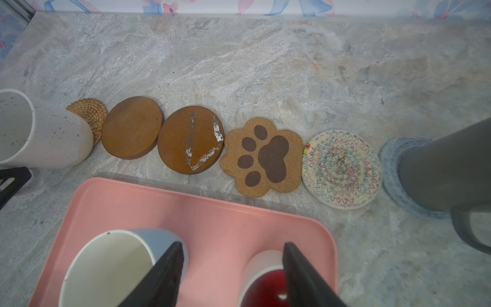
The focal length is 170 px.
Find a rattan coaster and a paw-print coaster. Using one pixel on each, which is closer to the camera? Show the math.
Rattan coaster: pixel (87, 108), depth ≈ 33.2 cm
Paw-print coaster: pixel (261, 160), depth ≈ 26.6 cm
Comparison: 26.6 < 33.2
Closer: paw-print coaster
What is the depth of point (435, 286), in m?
0.200
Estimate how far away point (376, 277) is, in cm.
20.8
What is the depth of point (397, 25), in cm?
31.9
